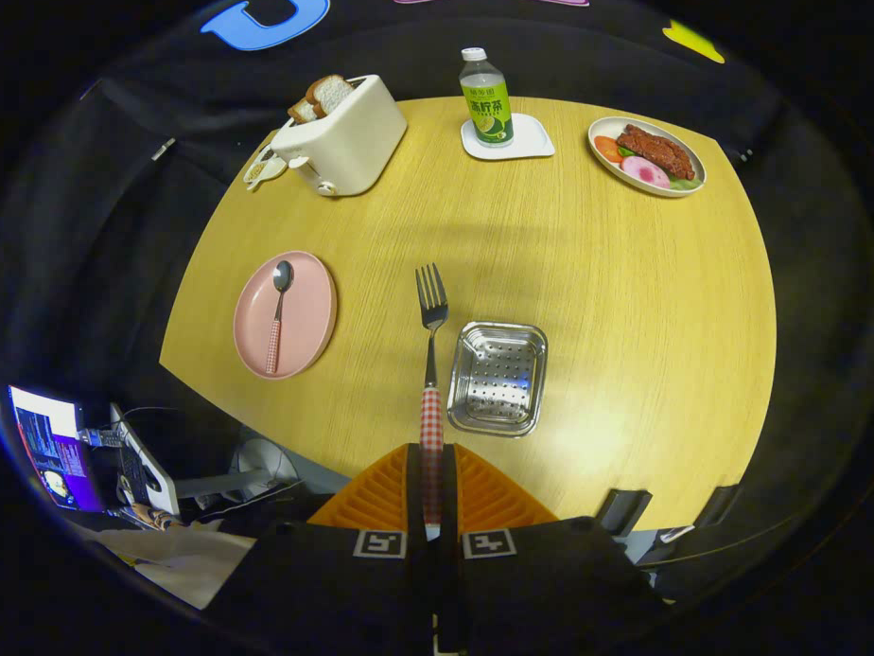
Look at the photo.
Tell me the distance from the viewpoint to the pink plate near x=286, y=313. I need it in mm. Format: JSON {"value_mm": 433}
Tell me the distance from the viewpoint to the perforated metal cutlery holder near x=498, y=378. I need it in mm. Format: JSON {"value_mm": 321}
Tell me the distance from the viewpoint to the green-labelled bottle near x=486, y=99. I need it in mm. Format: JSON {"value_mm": 295}
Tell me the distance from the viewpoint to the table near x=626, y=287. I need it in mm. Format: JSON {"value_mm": 312}
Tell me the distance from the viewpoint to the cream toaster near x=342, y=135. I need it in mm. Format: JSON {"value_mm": 330}
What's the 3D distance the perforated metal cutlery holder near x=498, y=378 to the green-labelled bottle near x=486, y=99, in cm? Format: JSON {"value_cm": 40.5}
